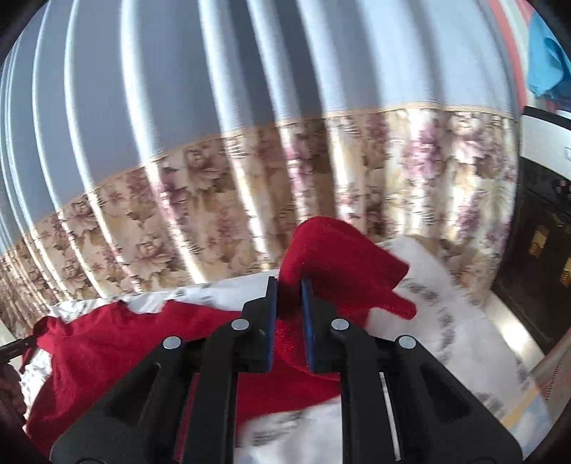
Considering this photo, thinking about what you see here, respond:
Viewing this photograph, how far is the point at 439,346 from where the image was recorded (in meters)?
0.191

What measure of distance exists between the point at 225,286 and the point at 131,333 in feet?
0.644

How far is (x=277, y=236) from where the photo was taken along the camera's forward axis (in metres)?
0.528

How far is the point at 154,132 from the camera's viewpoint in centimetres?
37.5

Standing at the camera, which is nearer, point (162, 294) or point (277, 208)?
point (162, 294)

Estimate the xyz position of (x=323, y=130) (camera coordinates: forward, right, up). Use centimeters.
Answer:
(44.5, 8.3, 21.4)

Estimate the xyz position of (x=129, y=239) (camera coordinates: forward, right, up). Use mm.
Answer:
(510, -441, -30)

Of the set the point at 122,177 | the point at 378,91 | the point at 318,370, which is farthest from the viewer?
the point at 122,177

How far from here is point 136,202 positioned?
1.687 ft

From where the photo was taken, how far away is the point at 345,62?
348 mm

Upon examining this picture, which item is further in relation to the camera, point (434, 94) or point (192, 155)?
point (192, 155)

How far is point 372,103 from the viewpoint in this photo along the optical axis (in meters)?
0.428

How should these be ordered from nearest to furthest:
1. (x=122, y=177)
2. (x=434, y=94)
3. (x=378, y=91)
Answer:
(x=434, y=94) < (x=378, y=91) < (x=122, y=177)

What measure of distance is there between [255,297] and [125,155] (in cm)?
48.7

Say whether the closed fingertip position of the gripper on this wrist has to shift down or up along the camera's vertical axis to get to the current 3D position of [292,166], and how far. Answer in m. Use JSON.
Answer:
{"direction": "up", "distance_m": 0.165}

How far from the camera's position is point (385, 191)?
0.523m

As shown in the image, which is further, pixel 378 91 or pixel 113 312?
pixel 378 91

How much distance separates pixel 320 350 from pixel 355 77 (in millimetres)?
499

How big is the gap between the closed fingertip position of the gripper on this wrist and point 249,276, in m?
0.275

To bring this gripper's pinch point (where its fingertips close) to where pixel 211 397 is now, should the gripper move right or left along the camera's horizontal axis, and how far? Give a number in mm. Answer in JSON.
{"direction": "left", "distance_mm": 21}

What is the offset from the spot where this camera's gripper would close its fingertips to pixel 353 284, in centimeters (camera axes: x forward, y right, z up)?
(0.1, 4.1, 0.2)

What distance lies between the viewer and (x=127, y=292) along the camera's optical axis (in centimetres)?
66.4

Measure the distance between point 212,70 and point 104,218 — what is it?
46.0 cm

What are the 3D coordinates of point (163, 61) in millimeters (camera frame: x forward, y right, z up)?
(327, -274, 375)

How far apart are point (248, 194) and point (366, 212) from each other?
0.317 meters

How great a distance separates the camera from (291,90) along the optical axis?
0.380 meters

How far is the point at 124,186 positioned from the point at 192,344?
1.953ft
